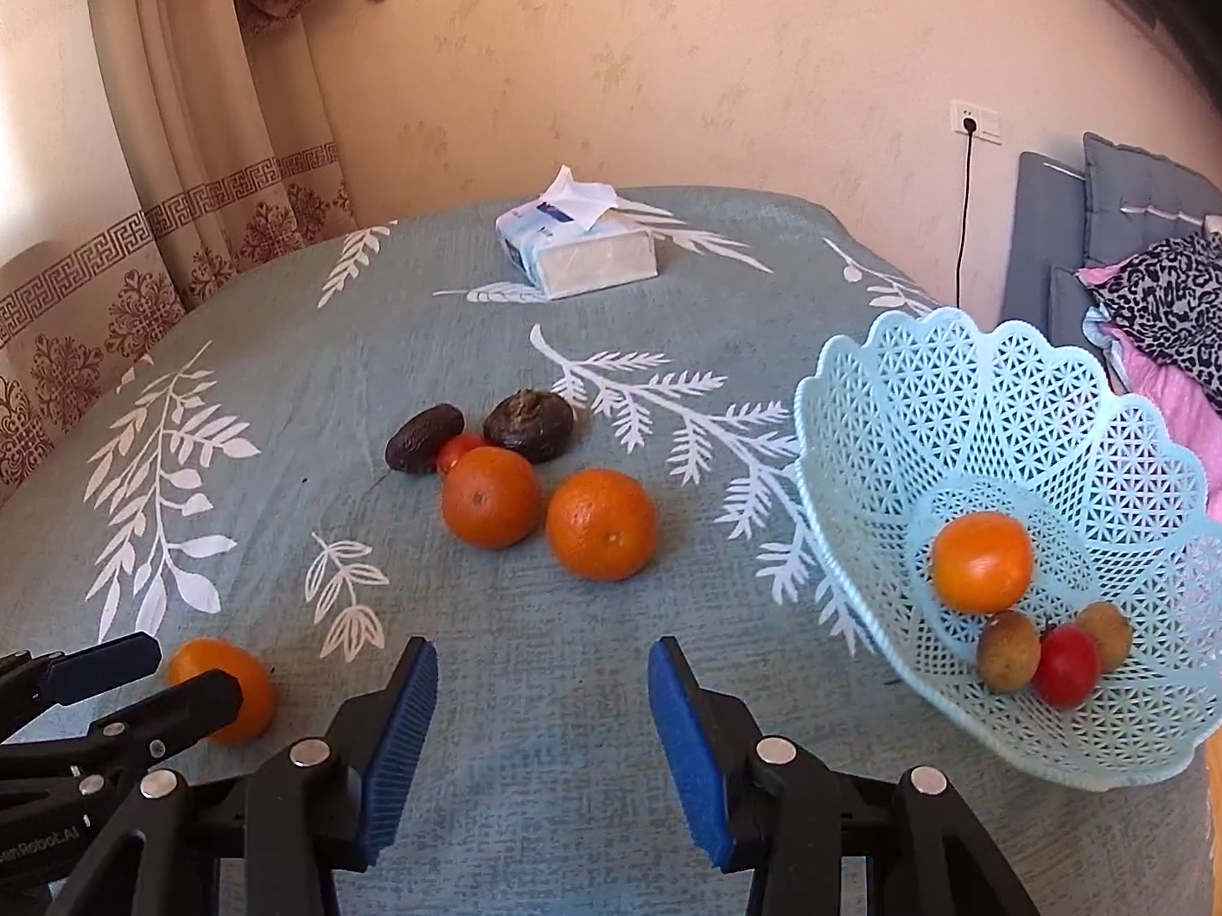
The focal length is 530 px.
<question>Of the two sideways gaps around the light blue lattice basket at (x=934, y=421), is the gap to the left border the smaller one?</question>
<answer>no</answer>
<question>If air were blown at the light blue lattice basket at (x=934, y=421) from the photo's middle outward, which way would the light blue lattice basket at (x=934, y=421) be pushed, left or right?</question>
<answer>right</answer>
